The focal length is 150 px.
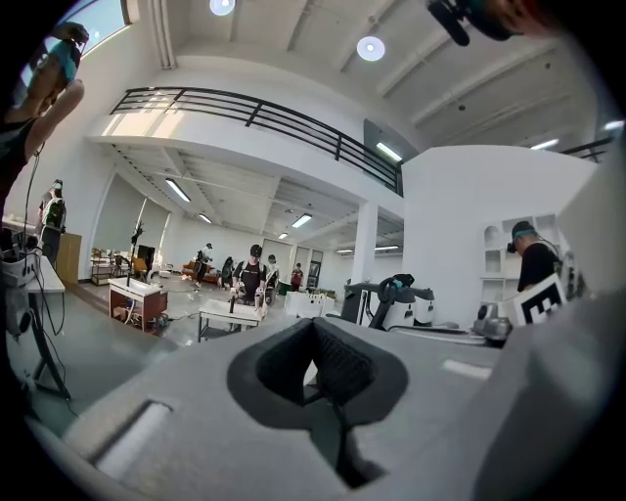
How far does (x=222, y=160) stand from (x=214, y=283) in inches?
197.85

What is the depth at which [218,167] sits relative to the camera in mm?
2226

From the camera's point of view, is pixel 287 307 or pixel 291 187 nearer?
pixel 291 187

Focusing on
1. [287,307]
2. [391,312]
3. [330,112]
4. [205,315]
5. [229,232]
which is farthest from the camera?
[229,232]

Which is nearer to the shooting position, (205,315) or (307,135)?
(205,315)

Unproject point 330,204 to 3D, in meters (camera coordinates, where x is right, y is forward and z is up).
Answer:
(0.376, 3.228, 0.999)

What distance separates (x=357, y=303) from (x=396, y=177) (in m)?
3.045

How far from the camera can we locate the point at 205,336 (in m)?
1.341

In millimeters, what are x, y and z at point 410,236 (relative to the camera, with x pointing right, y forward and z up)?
(1818, 2480, 245)

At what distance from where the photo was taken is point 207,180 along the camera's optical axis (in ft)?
8.754

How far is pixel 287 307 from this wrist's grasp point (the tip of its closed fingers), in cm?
473.4

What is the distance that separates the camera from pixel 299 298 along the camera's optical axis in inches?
173.17

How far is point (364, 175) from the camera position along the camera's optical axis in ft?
7.498

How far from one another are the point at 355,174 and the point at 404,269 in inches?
74.28

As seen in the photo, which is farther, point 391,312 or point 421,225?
point 421,225

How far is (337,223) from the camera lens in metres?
4.114

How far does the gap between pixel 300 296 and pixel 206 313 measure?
3.257m

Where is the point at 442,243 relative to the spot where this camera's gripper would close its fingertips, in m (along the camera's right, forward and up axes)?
(2.056, 1.810, 0.153)

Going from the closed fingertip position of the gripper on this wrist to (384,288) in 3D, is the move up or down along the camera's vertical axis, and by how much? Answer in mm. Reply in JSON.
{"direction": "down", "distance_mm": 195}

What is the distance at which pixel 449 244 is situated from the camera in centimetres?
181.4

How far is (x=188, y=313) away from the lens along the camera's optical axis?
2.439 metres

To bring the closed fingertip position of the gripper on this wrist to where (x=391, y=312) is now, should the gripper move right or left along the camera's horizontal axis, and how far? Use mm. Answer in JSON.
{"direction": "right", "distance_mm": 652}

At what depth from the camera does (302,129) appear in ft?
6.897

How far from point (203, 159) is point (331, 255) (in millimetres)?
5307

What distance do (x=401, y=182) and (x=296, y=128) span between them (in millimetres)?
2571

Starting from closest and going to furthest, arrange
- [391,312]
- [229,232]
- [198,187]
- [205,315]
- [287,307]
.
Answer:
1. [391,312]
2. [205,315]
3. [198,187]
4. [287,307]
5. [229,232]

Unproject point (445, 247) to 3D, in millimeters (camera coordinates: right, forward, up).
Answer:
(2076, 1869, 36)
